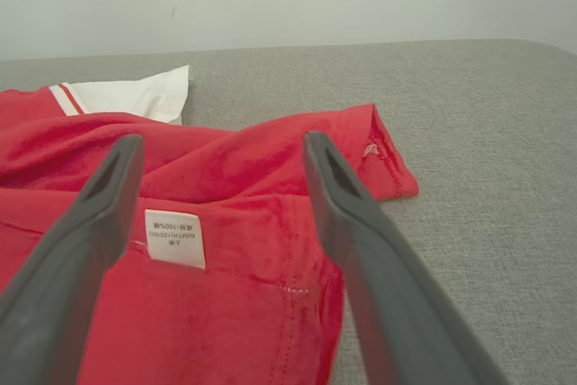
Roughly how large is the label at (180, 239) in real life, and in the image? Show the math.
Physical span: about 2.6 cm
Endpoints: (146, 235), (202, 242)
Apparent span = sqrt((202 - 146)^2 + (242 - 235)^2) = 56 px
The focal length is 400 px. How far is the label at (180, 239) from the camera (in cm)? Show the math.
Depth = focal length * physical span / apparent span = 400 * 2.6 / 56 = 18.6 cm
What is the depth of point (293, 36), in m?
0.63
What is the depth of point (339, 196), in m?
0.09
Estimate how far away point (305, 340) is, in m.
0.16
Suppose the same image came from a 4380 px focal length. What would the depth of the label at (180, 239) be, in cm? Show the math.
Depth = focal length * physical span / apparent span = 4380 * 2.6 / 56 = 203.4 cm
